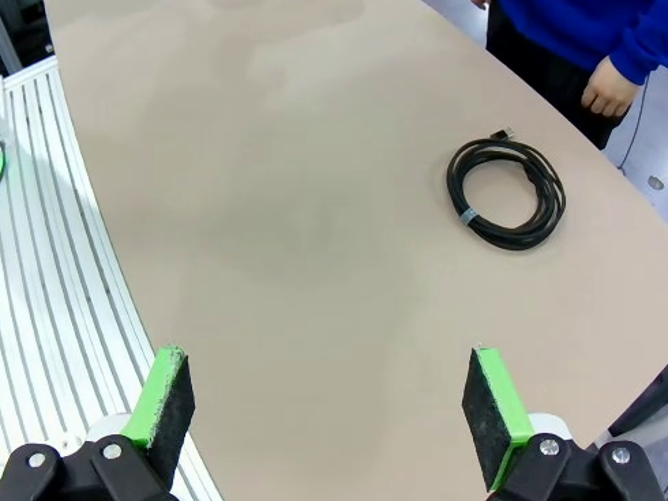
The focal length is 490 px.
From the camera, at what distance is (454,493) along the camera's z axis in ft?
1.232

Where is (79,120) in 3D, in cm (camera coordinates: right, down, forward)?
(-34.6, -17.8, 59.6)

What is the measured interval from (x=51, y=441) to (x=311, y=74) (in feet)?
1.935

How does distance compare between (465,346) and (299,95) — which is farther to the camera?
(299,95)

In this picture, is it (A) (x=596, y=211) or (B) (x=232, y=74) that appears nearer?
(A) (x=596, y=211)

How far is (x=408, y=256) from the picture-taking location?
498 millimetres

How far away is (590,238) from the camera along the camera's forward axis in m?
0.519

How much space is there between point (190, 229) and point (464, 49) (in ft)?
1.619

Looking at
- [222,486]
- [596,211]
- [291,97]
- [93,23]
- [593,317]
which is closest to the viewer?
[222,486]

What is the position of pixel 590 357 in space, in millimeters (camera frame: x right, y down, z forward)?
(259, 108, 443)

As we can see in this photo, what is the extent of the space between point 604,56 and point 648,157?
55.47 inches

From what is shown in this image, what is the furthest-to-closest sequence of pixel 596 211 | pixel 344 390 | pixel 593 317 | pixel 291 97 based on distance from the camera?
pixel 291 97 > pixel 596 211 > pixel 593 317 > pixel 344 390

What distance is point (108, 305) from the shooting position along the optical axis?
24.04 inches

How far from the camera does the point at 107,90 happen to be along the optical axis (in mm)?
630

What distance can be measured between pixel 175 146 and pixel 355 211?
236 millimetres

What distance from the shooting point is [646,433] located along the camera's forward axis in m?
0.985

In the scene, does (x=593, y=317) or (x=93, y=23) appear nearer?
(x=593, y=317)

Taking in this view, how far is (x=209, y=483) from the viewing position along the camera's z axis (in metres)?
0.492

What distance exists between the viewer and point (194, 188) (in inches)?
21.15

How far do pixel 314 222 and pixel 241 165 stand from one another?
11.7cm

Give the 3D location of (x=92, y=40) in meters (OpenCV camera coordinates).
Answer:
(-0.400, -0.351, 0.701)

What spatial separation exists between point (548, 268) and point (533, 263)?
0.019 metres

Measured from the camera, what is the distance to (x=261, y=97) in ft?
2.036
